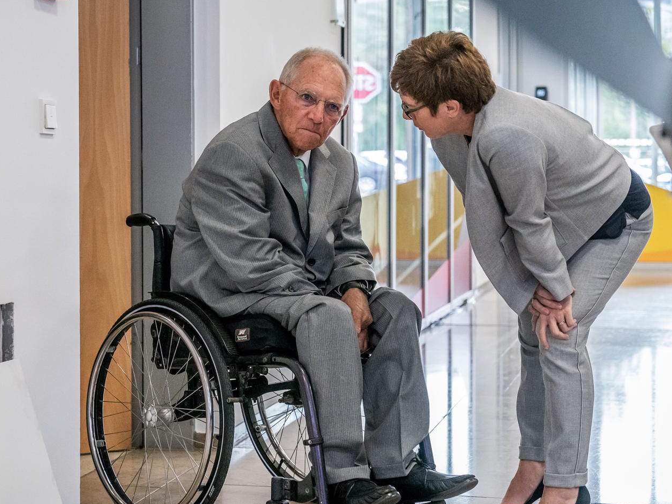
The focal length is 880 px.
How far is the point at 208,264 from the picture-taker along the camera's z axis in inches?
79.1

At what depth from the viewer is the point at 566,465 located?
198 cm

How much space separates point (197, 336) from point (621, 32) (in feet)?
5.41

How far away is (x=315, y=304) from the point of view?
188 cm

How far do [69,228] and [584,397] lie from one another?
1.24 meters

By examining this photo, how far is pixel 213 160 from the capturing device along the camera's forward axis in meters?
2.01

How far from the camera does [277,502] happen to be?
1.92m

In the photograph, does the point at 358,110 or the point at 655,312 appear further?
the point at 655,312

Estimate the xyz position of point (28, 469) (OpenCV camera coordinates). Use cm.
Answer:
(-64, 46, 184)

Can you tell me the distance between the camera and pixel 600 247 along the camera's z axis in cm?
202

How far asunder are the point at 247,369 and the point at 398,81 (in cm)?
70

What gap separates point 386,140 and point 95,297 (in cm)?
290

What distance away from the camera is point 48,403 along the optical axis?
6.62 ft

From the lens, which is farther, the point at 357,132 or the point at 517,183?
the point at 357,132

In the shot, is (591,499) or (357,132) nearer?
(591,499)

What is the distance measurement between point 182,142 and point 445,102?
1217mm

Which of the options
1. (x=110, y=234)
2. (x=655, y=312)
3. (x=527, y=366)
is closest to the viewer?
(x=527, y=366)

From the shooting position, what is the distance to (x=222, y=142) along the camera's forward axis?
6.62 ft

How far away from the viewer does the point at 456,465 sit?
106 inches

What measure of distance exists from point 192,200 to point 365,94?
9.82 feet

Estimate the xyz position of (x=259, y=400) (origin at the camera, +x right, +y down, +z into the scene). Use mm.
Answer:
(-183, 355, 2111)

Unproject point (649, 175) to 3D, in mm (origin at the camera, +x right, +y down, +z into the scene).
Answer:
(235, -57, 667)

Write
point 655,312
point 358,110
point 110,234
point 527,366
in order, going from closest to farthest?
1. point 527,366
2. point 110,234
3. point 358,110
4. point 655,312
